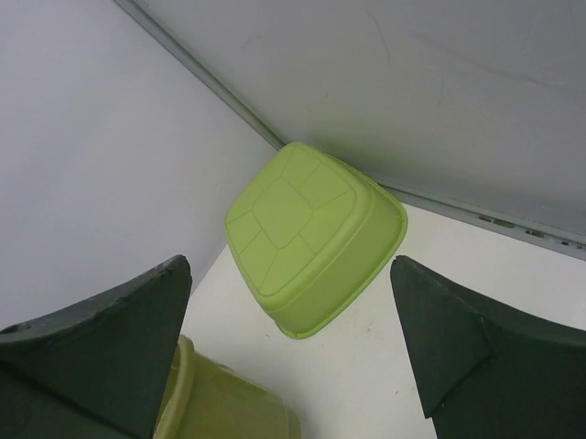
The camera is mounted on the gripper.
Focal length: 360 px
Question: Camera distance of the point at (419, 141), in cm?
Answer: 44.6cm

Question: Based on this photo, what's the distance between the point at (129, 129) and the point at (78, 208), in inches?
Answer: 7.0in

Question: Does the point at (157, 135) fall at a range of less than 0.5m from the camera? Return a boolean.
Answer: false

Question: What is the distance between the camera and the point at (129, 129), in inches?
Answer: 26.4in

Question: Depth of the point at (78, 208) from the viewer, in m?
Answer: 0.663m

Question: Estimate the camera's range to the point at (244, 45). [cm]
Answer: 50.6cm

